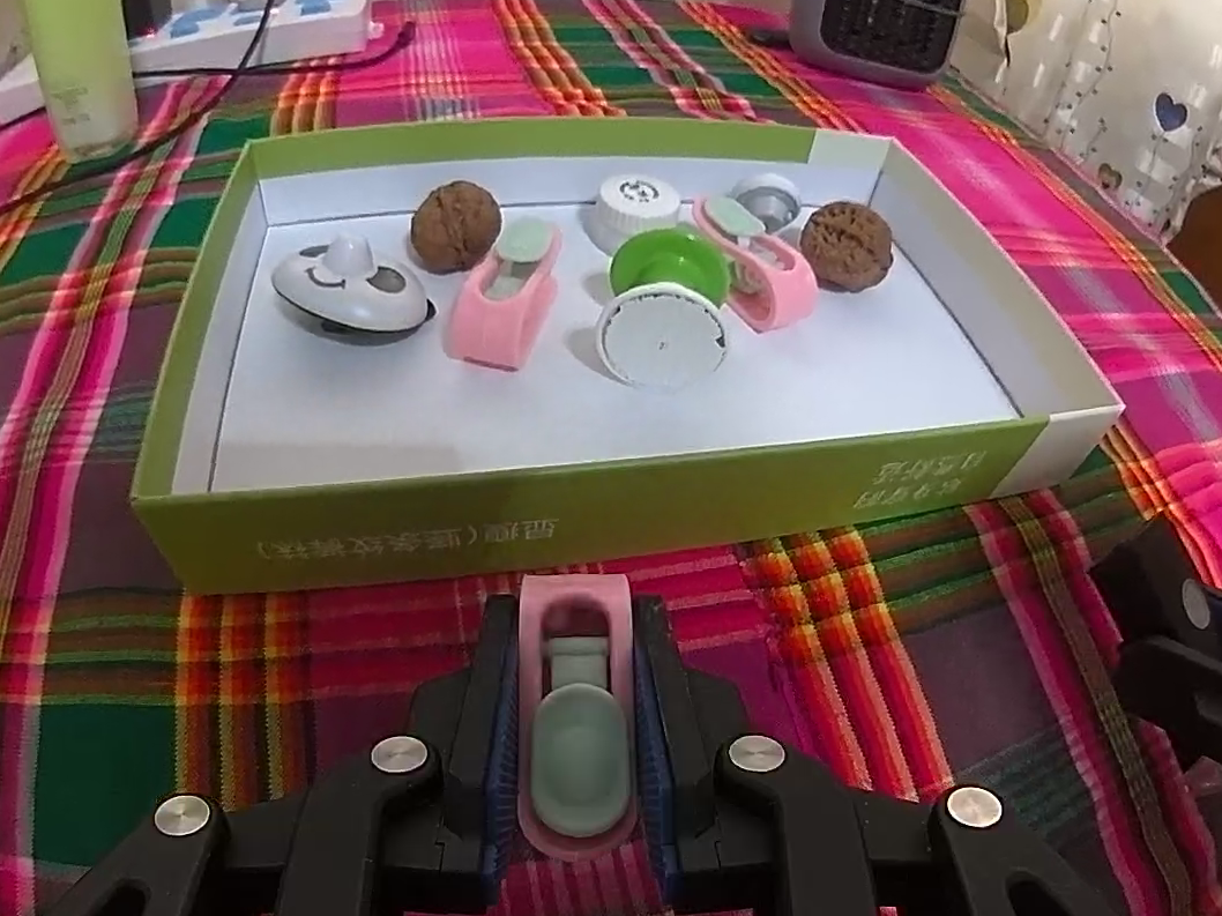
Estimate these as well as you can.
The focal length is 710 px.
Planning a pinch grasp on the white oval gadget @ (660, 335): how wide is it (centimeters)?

3 cm

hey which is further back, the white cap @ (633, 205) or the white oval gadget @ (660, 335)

the white cap

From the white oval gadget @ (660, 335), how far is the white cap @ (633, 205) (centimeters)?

6 cm

